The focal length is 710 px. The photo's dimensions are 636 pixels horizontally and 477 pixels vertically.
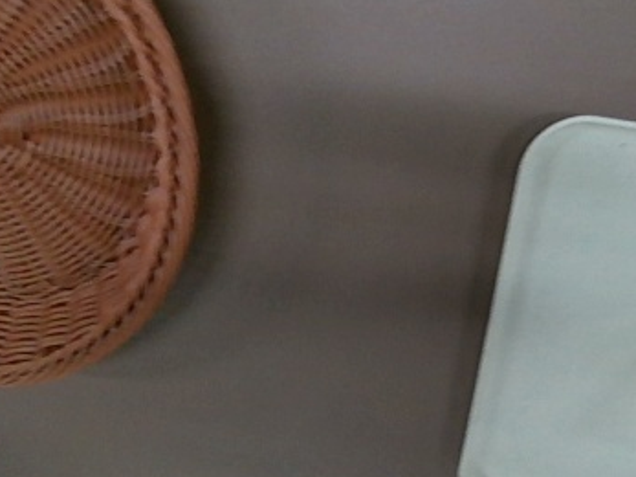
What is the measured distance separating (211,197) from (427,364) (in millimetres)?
166

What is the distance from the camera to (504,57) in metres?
0.37

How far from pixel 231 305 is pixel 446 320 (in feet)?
0.44

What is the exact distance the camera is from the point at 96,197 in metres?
0.42

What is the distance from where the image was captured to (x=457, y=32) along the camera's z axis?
37.4cm

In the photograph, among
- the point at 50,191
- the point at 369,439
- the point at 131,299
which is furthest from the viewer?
the point at 369,439

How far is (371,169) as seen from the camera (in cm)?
40.5

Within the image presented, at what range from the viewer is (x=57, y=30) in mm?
395

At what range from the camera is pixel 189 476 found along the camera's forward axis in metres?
0.50

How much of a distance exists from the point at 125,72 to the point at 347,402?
9.29 inches

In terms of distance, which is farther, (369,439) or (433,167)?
(369,439)

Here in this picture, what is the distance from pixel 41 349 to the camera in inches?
16.79

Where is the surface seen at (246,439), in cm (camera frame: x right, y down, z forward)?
(-4.8, 13.7, 48.0)

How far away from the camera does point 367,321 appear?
43.6 cm

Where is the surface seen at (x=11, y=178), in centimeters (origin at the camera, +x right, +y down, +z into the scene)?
(-17.4, -3.3, 43.0)

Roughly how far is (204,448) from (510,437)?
208 millimetres

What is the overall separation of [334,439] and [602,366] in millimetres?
180

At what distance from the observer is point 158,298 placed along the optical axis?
15.39 inches

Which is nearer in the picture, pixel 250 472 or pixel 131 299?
pixel 131 299

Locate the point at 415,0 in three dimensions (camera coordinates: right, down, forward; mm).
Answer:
(51, -121, 373)

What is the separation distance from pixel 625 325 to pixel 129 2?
31.9 centimetres

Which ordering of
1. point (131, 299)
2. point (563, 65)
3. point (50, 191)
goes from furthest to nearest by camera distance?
point (50, 191), point (131, 299), point (563, 65)

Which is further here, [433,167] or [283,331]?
[283,331]
